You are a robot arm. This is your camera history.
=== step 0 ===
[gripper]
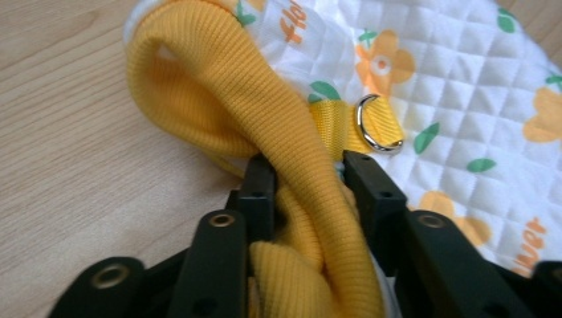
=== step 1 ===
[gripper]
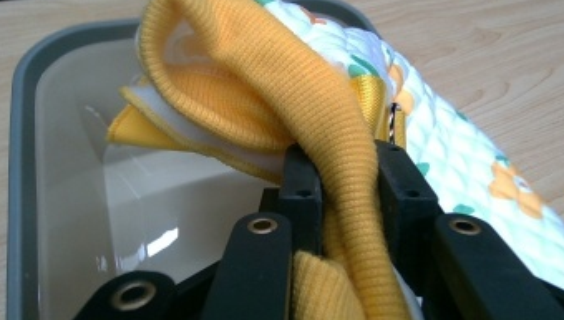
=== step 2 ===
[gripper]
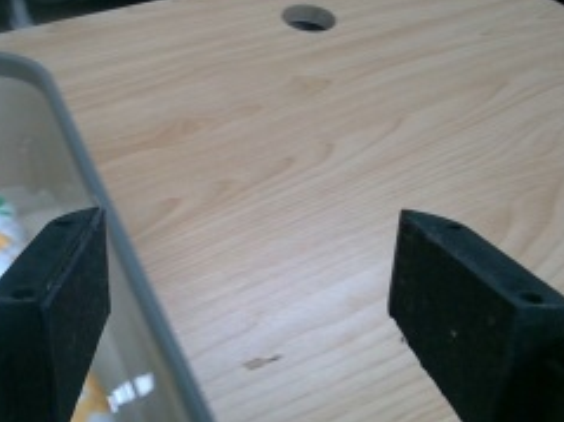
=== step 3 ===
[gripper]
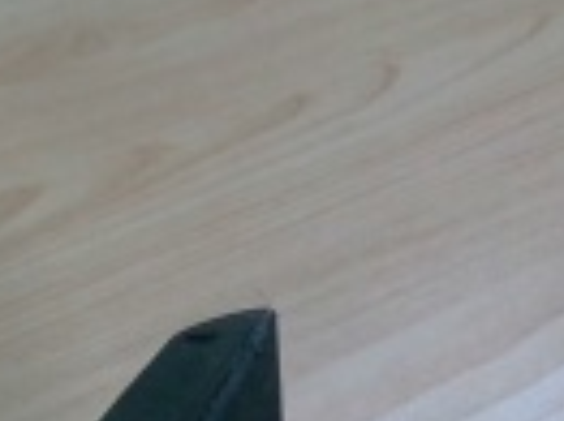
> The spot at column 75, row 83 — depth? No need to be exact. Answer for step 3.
approx. 31 cm
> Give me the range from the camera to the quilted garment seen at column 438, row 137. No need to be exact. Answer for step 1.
approx. 15 cm
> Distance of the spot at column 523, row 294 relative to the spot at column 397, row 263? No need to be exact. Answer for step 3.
approx. 3 cm
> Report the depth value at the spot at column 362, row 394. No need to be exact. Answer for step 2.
approx. 25 cm
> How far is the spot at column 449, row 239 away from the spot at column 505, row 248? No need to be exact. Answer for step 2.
approx. 25 cm
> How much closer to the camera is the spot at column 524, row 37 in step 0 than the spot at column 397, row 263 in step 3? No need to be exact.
15 cm
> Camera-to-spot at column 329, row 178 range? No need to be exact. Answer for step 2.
approx. 34 cm
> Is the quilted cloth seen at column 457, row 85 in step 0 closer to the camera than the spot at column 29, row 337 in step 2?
no
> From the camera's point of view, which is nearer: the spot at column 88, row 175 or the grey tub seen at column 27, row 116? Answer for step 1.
the grey tub seen at column 27, row 116
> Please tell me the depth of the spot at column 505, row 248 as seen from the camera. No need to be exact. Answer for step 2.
approx. 32 cm
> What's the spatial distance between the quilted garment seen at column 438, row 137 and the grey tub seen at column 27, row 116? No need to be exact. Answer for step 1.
approx. 18 cm
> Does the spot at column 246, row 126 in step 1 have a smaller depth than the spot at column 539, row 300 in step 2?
no
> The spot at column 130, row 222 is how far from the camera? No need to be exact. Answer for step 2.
approx. 29 cm
